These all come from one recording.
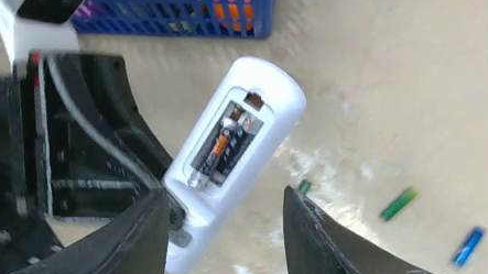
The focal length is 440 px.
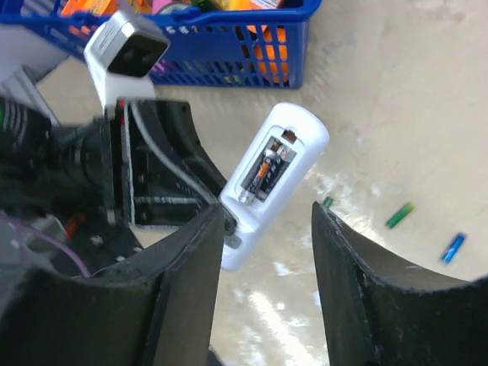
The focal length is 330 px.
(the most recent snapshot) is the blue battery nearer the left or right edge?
Right.

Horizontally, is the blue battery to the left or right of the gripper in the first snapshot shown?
Right.

